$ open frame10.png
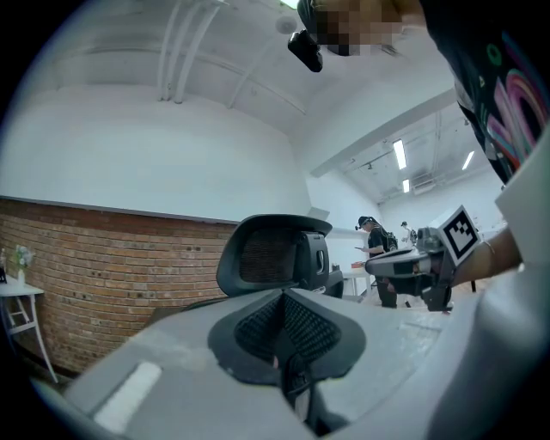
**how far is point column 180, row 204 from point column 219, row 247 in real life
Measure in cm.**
46.1

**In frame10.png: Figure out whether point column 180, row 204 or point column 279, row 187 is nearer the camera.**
point column 180, row 204

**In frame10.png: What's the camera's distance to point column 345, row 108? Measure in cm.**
111.2

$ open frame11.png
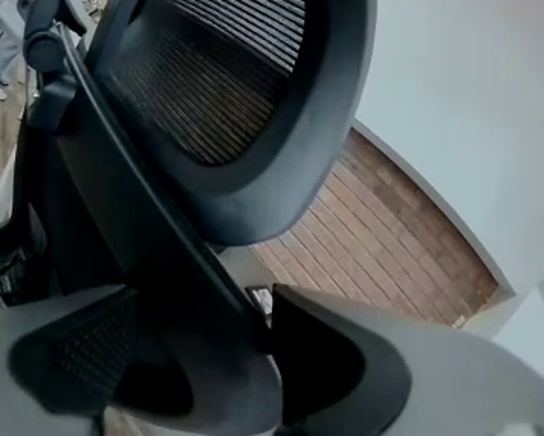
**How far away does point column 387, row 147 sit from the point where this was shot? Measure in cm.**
83.0

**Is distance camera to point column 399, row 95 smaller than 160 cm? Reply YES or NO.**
YES.

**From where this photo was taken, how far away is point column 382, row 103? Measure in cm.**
81.4

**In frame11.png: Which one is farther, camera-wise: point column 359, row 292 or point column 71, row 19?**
point column 359, row 292

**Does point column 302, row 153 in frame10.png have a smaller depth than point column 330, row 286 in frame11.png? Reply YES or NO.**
NO.

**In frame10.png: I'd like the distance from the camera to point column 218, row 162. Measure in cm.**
110.1

